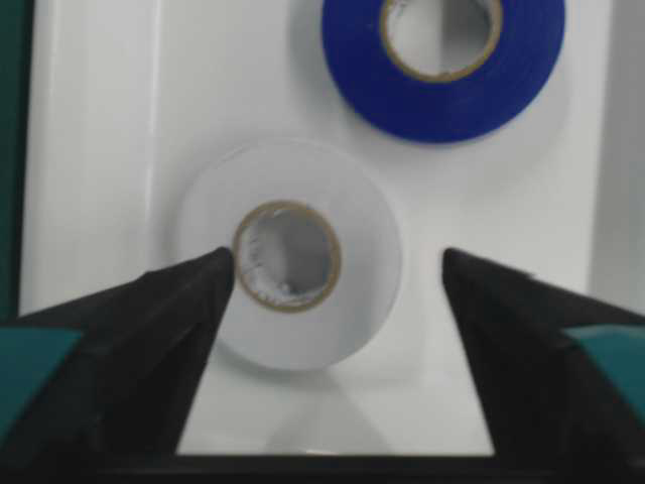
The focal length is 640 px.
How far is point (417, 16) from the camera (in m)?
0.22
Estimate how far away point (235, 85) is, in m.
0.23
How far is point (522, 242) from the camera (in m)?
0.21
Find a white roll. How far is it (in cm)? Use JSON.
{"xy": [309, 229], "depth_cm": 21.6}
